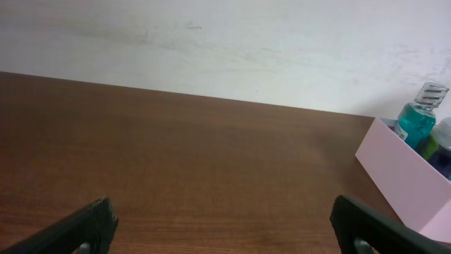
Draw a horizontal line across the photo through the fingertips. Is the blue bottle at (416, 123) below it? No
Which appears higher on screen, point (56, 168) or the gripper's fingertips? Point (56, 168)
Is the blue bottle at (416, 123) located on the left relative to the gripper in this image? No
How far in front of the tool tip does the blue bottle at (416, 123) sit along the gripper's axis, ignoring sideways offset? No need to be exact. 26 centimetres
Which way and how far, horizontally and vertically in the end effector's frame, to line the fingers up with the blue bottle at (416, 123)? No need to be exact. Right by 31 centimetres and down by 8 centimetres
